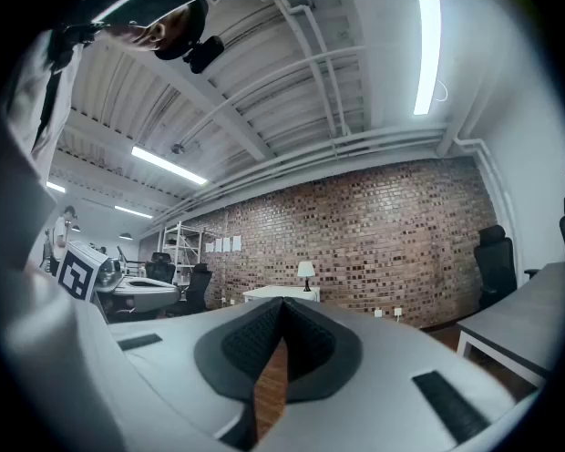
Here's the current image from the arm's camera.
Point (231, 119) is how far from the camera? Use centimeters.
Depth: 122.2 cm.
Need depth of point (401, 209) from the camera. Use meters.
Roughly 1.390 m.
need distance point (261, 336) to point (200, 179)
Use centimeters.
About 222.6 cm.
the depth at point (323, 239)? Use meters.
It's 1.768 m away.
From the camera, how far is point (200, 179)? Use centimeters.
I'd say 179.3 cm.
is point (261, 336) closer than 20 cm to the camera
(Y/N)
Y.
